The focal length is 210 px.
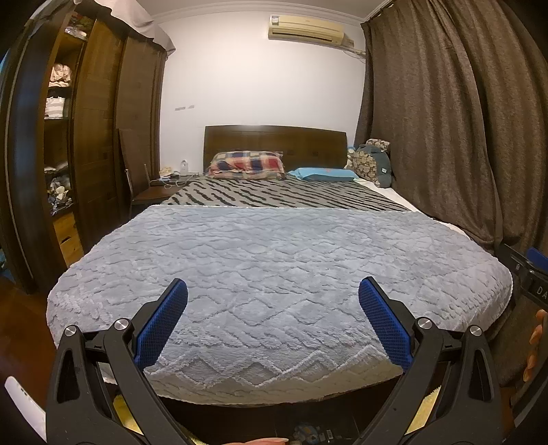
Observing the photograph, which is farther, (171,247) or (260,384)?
(171,247)

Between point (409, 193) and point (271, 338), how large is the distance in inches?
55.61

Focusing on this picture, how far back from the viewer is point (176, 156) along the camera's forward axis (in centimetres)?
199.5

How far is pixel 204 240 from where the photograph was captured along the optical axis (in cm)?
59.7

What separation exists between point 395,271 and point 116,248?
76.6 cm

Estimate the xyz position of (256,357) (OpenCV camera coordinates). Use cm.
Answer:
(-2.9, 21.2, 27.7)

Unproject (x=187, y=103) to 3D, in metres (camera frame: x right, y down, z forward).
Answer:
(-0.906, -1.223, 1.819)

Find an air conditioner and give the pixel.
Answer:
(306,30)

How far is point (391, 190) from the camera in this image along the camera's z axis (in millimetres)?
1553

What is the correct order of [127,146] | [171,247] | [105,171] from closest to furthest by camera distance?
1. [171,247]
2. [105,171]
3. [127,146]

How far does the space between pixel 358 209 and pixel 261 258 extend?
70.6 centimetres

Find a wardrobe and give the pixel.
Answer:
(92,136)

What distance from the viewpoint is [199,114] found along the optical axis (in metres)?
1.87

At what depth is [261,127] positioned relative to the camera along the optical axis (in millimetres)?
1944

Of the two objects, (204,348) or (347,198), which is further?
(347,198)

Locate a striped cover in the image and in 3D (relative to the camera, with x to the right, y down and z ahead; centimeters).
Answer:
(284, 196), at (5.3, -13.3, 119.0)

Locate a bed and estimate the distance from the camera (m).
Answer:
(274, 259), 0.525 m

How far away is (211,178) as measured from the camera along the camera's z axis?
164.5 cm

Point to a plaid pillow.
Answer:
(247, 165)

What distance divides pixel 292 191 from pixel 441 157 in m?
1.00

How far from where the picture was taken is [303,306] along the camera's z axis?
365 millimetres

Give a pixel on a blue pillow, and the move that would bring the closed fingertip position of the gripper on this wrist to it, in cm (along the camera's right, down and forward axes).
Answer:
[324,174], offset (41.3, -41.8, 157.5)

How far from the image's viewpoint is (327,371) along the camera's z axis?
10.99 inches
